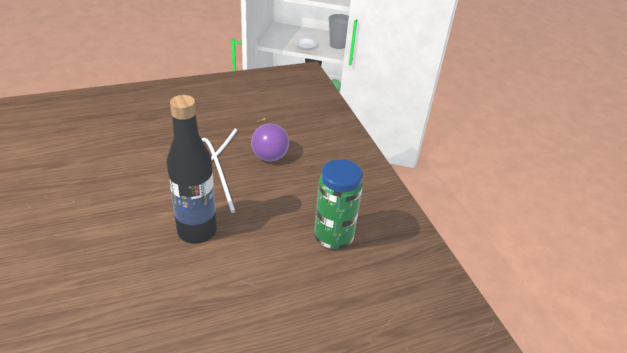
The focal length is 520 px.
the bottle at (190,175) distance from the ball at (270,142)	8.8 inches
farther from lens, the ball at (270,142) or the jar at (338,203)	The ball
range to the spot at (337,195)	28.2 inches
the jar at (338,203) / the spot at (260,52) distance	57.5 inches
greater camera distance (the bottle at (190,175), the spot at (260,52))	The spot at (260,52)
